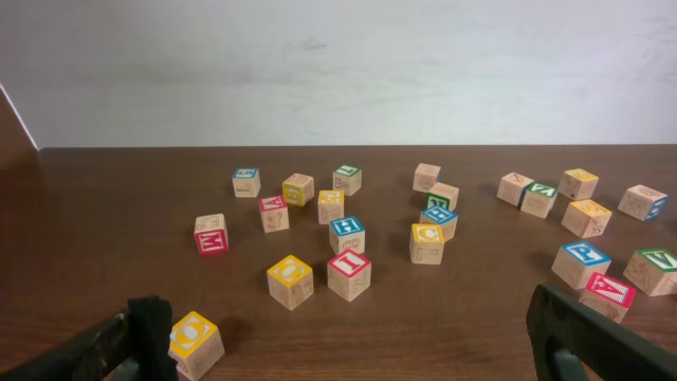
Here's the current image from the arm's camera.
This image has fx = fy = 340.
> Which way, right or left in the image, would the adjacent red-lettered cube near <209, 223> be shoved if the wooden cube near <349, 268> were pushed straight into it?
left
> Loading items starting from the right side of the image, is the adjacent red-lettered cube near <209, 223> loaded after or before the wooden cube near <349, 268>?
after
